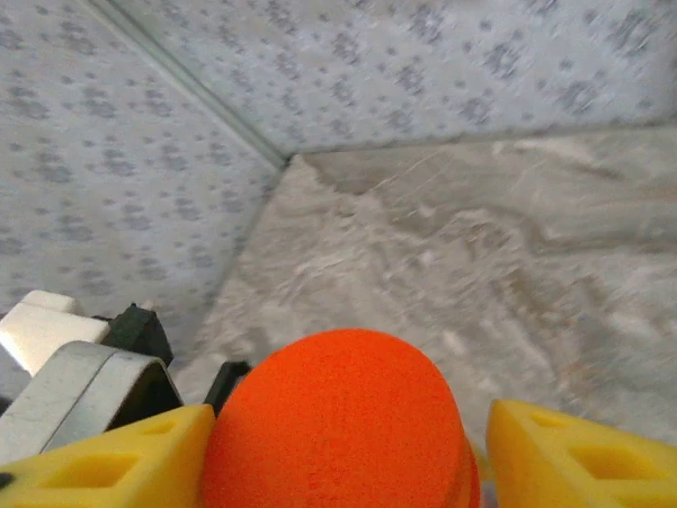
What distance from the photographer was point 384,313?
1.678 ft

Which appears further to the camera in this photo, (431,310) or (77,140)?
(77,140)

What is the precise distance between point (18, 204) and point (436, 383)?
27.11 inches

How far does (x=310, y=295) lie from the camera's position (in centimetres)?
60.6

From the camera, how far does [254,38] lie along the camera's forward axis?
23.30 inches

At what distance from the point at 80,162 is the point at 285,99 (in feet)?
1.031

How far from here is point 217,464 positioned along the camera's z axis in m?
0.079

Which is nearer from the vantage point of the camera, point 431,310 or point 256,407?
point 256,407

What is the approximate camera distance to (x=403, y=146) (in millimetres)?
640

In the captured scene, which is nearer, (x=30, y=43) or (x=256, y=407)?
(x=256, y=407)

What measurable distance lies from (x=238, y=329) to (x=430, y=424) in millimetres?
620

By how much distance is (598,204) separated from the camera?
416 millimetres

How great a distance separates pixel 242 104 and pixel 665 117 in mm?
607

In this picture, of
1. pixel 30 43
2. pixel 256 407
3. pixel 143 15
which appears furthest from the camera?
pixel 143 15

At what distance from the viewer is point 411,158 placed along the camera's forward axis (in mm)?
616

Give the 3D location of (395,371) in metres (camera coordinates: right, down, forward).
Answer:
(0.011, 0.023, 0.084)

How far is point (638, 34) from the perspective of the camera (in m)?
0.365

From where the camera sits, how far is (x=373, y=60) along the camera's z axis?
20.89 inches

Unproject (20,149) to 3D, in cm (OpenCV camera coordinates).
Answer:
(-42.4, -14.0, 59.2)

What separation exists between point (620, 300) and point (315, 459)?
0.378 metres

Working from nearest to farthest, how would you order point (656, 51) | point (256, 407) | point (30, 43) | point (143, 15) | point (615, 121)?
point (256, 407)
point (656, 51)
point (615, 121)
point (30, 43)
point (143, 15)

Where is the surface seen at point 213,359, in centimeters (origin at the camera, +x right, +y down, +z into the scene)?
(-18.9, 16.1, 66.8)

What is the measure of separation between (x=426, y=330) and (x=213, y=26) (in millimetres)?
494
